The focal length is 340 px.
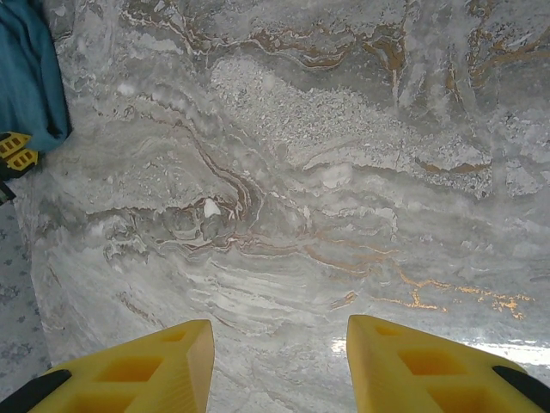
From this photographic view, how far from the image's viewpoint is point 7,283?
25.13 inches

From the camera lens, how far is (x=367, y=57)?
0.706 feet

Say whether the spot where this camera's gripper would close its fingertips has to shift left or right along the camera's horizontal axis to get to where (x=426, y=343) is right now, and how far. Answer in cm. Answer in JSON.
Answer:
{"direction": "right", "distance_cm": 3.2}

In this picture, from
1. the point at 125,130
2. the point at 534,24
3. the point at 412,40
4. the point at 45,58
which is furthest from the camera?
the point at 45,58

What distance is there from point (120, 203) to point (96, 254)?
106 millimetres

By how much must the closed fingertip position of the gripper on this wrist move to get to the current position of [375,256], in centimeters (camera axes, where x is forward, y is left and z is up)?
(13.6, -6.7, 0.1)

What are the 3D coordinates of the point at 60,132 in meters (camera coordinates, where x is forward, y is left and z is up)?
(0.454, 0.294, 0.102)

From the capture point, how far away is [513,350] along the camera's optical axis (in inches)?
7.44

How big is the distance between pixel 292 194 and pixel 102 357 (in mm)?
202

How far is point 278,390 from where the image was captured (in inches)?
11.71

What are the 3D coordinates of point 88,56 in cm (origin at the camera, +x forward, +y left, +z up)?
(40.9, 23.1, 18.5)

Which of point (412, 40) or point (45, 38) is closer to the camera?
point (412, 40)

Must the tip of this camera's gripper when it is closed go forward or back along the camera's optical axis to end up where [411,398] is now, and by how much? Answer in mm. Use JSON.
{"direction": "back", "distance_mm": 39}

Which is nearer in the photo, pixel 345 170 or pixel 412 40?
pixel 412 40

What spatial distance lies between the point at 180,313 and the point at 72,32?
377 mm

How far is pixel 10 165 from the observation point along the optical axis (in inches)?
18.10

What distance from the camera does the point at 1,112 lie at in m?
0.459

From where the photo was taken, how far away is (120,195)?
406mm

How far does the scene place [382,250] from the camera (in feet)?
0.741

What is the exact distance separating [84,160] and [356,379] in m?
0.467

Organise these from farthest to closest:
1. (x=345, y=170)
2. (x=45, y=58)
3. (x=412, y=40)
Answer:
1. (x=45, y=58)
2. (x=345, y=170)
3. (x=412, y=40)

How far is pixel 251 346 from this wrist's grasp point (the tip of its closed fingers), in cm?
23.8

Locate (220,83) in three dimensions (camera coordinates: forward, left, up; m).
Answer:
(0.291, 0.048, 0.107)

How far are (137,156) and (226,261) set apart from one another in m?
0.166

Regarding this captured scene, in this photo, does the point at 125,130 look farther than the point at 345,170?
Yes

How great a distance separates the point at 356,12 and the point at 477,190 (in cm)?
13.5

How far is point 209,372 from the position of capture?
0.297 feet
